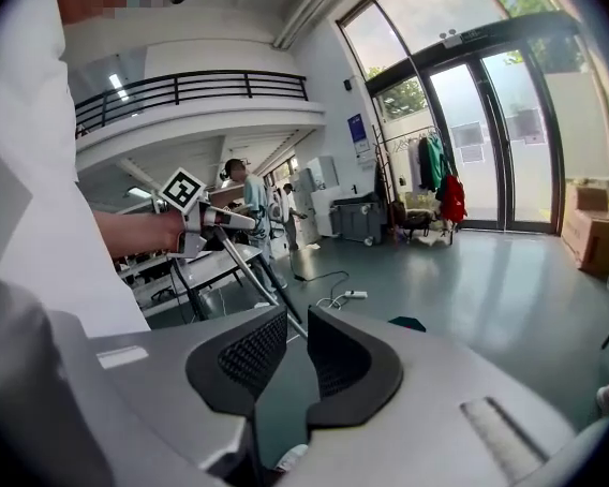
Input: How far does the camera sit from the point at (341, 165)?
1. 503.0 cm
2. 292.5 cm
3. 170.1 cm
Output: 2
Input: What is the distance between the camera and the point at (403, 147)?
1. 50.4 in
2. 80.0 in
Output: 2
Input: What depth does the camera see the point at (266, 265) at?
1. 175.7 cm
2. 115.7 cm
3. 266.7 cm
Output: 2
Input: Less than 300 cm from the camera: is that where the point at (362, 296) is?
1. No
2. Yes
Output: 2
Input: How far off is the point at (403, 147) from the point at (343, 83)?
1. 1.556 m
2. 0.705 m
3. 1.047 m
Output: 1
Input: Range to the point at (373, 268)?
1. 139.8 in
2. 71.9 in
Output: 2
